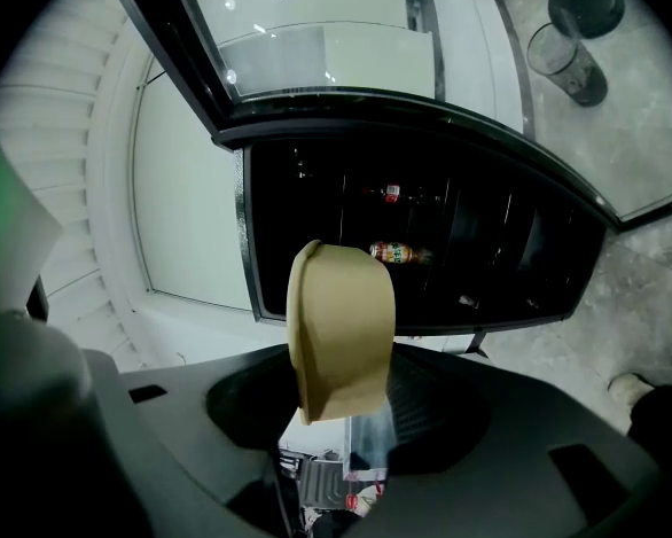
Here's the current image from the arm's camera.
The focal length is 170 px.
Estimate the camera's range to the container at (340, 328). Give it in cm. Just the number. 7.9
Give me the range from the camera to the bottle at (397, 251). Give it in cm. Just the number. 48.5
Report the depth value at the black mini fridge at (483, 254). Give it in cm. Just the number. 56.4
I want to know how far the spot at (223, 138) is from the camera. Give it in cm. Just the number. 17.9
Tell me if the spot at (237, 204) is nearer to the camera than 50 centimeters. (Y/N) Y.
What is the distance between the camera and the spot at (334, 103) (cm)? Just the number. 14.5
Determine the distance from the black mini fridge at (483, 254) to the bottle at (397, 251). Give it in cm. Just the number. 42.1
If I'm looking through this camera, how far away is the spot at (232, 281) (cm)? Just the number. 105.3
